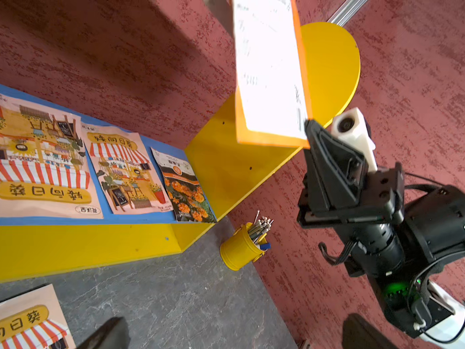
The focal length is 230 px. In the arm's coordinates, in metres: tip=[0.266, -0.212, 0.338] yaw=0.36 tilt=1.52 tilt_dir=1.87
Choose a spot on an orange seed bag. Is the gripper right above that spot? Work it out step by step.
Orange seed bag: pixel (270, 69)
Where the gripper would land: below the image
Offset right in the image ≈ -0.038 m
Offset up in the image ≈ 0.136 m
Image right, in the arm's axes = (cos(yaw), sin(yaw)) = (cos(0.36), sin(0.36)) = (0.936, 0.352)
Image up, in the arm's axes = (-sin(yaw), cos(yaw)) = (-0.352, 0.936)
Move = offset right · image right + offset up · image up = -0.038 · (0.936, 0.352) + 0.136 · (-0.352, 0.936) = (-0.083, 0.114) m
Goal = tip + move = (0.266, -0.212) + (-0.083, 0.114) = (0.183, -0.098) m
Length of the move = √((-0.083)² + 0.114²) = 0.141 m
Lined up (within 0.02 m)? 0.141 ≥ 0.02, so no
